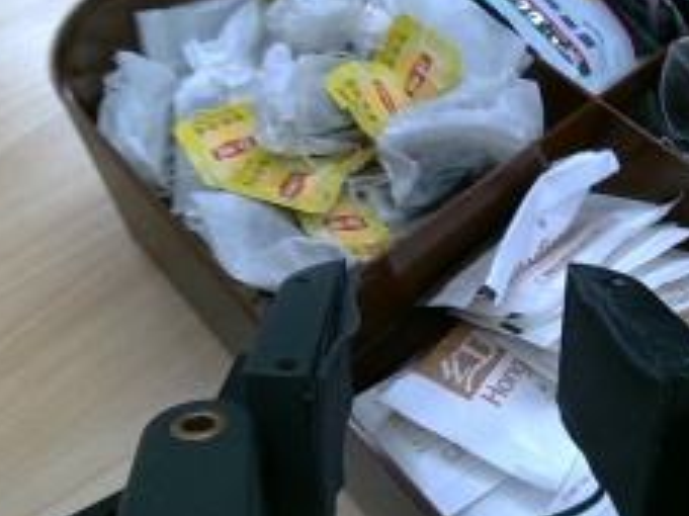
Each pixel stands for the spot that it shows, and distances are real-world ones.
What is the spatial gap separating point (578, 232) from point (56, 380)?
0.167m

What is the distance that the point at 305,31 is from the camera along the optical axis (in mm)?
214

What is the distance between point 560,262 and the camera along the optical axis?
0.188m

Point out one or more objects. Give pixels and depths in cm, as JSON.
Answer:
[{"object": "dark brown four-compartment box", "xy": [104, 22], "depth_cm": 21.6}]

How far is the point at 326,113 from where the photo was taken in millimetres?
204

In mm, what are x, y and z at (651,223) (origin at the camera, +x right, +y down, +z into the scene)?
(91, -10, 189)

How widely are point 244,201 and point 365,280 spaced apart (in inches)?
1.76

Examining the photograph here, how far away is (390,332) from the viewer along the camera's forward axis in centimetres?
20.0

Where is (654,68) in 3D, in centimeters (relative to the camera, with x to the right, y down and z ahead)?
(10.3, -6.3, 21.4)

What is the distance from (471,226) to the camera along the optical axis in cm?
19.4

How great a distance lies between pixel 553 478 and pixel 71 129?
0.221 meters

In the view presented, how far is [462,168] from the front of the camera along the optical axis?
0.671ft

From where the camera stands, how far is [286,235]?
18.9 centimetres

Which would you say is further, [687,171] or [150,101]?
[150,101]

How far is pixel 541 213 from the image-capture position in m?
0.185

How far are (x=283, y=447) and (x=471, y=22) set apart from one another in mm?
177

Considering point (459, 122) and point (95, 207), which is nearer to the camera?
point (459, 122)

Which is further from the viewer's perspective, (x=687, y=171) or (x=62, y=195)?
(x=62, y=195)
